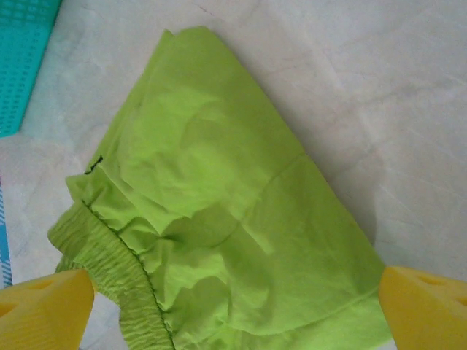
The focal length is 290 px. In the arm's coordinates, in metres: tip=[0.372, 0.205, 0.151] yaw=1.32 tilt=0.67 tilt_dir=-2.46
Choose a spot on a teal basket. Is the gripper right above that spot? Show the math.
Teal basket: at (26, 20)
Going straight down, the gripper lands at: (316, 224)
Gap right in the image ≈ -0.353 m
Gap up in the image ≈ 0.209 m
Image right, in the arm's axes = (cos(yaw), sin(yaw)) = (cos(1.32), sin(1.32)) = (0.248, 0.969)
Image up, in the arm's axes = (-sin(yaw), cos(yaw)) = (-0.969, 0.248)
Move = gap right × image right + gap up × image up = -0.353 × (0.248, 0.969) + 0.209 × (-0.969, 0.248) = (-0.290, -0.290) m
Target = tip + move = (0.372, 0.205) + (-0.290, -0.290) = (0.082, -0.085) m
Distance to move = √((-0.290)² + (-0.290)²) = 0.410 m
Lined up (within 0.02 m)? 0.410 ≥ 0.02, so no
